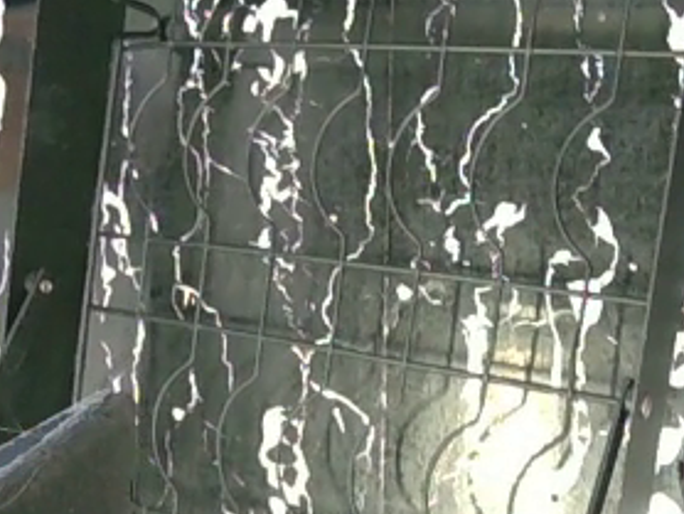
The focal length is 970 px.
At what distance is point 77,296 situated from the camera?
46.7cm

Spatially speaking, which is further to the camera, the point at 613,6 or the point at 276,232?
the point at 276,232

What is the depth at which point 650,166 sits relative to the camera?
1.192 ft

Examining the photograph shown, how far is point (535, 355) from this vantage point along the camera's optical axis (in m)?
0.38

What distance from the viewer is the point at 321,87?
44.0 centimetres

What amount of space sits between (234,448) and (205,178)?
13.0 cm

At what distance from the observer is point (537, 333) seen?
383mm

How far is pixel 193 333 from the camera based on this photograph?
0.47 meters

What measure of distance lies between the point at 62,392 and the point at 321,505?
136mm

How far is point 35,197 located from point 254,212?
0.10 m

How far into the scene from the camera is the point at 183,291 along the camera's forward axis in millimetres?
474

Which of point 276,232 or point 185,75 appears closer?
point 276,232

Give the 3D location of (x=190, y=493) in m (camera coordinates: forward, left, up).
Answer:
(0.468, 0.073, -0.114)

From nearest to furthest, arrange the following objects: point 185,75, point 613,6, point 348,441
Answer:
point 613,6, point 348,441, point 185,75

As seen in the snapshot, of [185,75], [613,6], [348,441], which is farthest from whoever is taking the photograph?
[185,75]

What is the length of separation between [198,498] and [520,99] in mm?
241

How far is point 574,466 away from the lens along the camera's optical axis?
14.70 inches

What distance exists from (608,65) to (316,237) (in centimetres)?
14.8

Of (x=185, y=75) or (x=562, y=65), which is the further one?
(x=185, y=75)

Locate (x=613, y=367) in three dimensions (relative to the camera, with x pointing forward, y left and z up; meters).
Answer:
(0.367, -0.106, -0.043)

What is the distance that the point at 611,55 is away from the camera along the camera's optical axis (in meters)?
0.37

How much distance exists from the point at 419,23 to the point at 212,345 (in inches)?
7.00

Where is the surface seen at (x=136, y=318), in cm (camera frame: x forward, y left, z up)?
(48.6, 10.1, -3.1)
